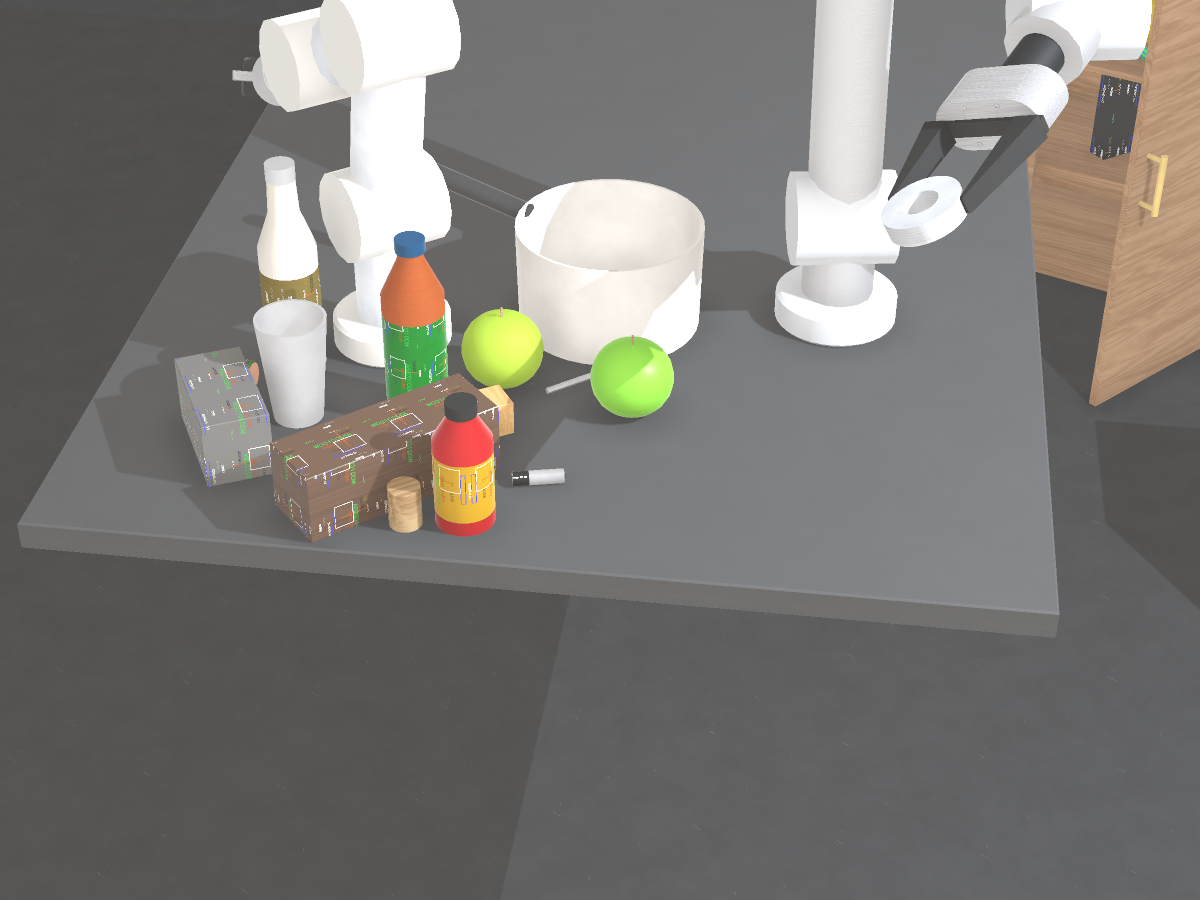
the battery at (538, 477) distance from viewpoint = 2.01 m.
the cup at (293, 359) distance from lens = 2.04 m.
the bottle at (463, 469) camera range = 1.91 m.
